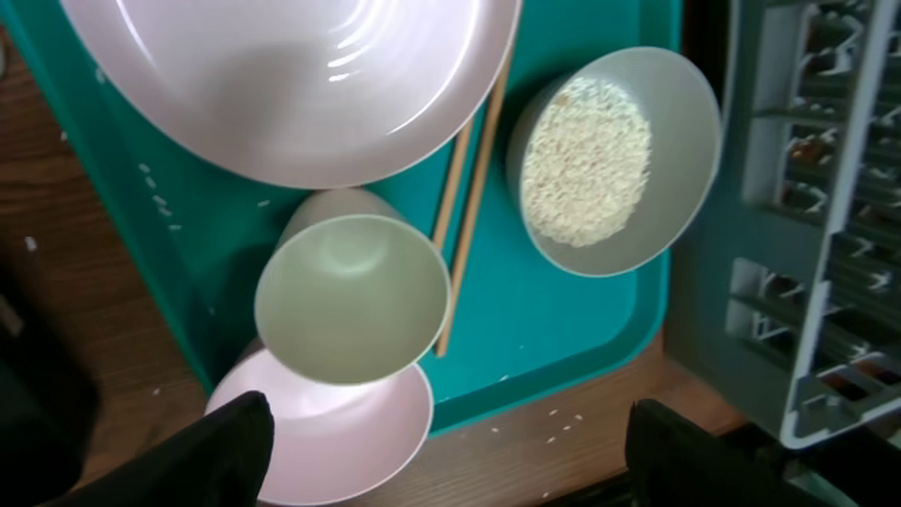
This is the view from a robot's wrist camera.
Query: Distance of the white cup located at x=352, y=303 from the gripper fingertips?
Result: About 14 cm
Query: Depth reading at the bowl located at x=665, y=83?
Result: About 24 cm
Query: The gripper needs to line up with the white plate located at x=314, y=92; what side-to-side move does that take?
Result: 7 cm to the left
